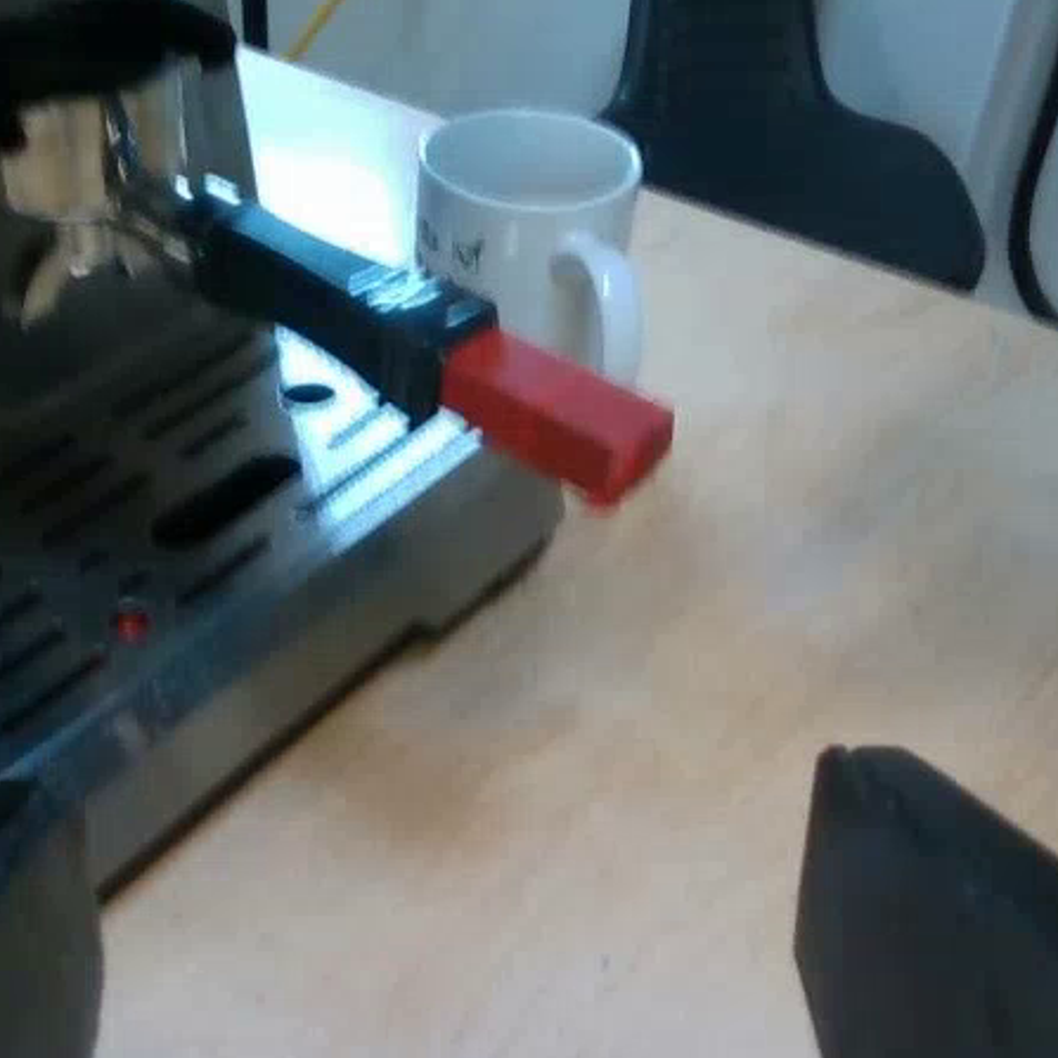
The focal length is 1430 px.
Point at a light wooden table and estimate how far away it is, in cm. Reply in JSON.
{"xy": [768, 635], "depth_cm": 46.7}
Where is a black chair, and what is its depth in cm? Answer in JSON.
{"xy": [791, 114], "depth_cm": 115.1}
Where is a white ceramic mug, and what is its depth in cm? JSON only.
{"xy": [519, 233], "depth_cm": 49.6}
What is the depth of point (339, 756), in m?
0.42
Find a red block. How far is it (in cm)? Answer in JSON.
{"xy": [555, 415], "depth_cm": 28.3}
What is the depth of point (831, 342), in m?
0.61
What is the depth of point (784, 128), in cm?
114.7
